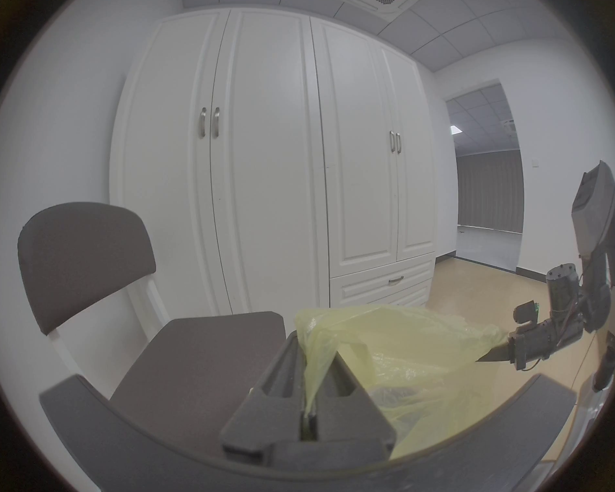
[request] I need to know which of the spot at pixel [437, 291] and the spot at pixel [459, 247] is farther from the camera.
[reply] The spot at pixel [459, 247].
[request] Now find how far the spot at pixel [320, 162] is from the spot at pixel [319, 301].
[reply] 554 millimeters.
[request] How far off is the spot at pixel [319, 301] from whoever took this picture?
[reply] 694 millimeters.
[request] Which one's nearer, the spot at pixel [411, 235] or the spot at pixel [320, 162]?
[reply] The spot at pixel [320, 162].
